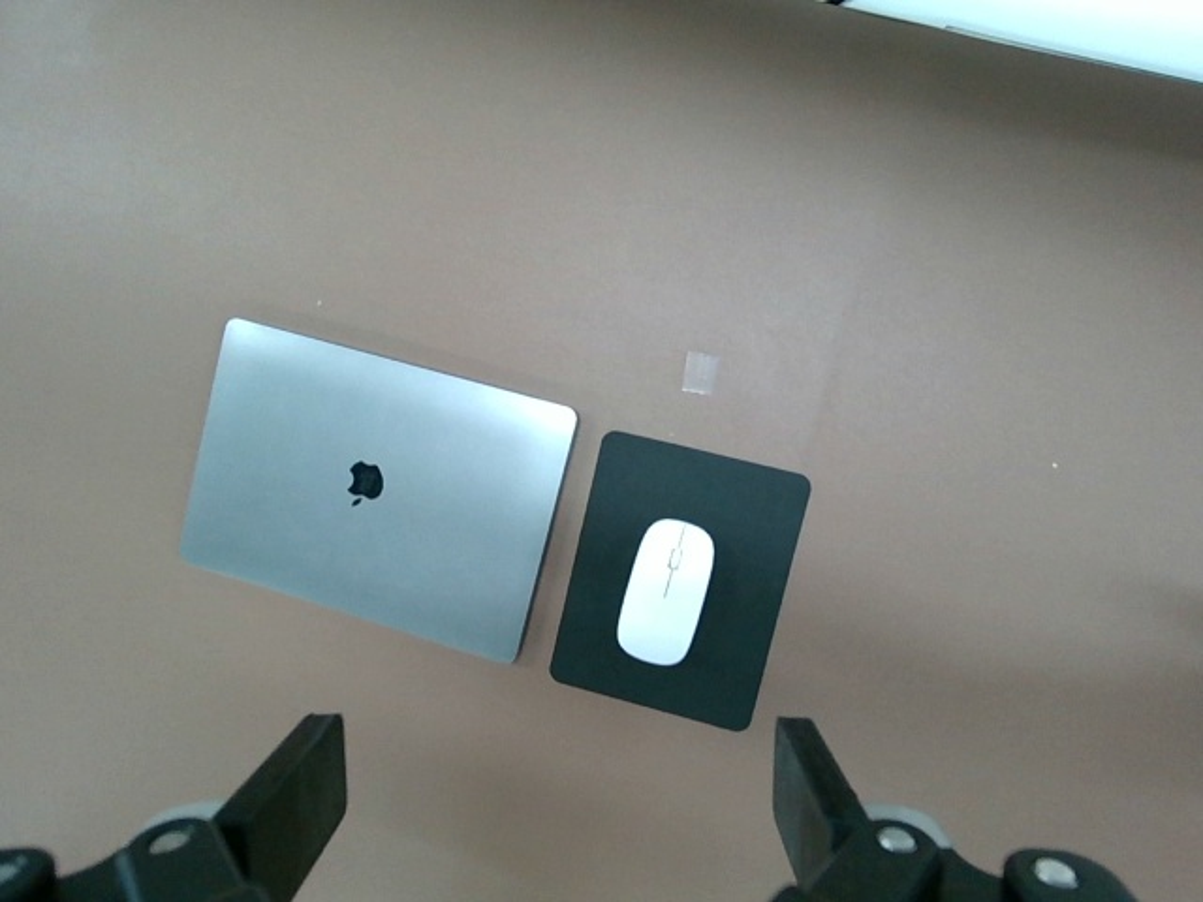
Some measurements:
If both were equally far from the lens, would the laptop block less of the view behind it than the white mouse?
no

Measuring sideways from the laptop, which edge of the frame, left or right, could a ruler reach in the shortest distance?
left

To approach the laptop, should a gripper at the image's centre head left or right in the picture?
left

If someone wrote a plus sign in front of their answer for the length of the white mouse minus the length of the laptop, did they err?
yes

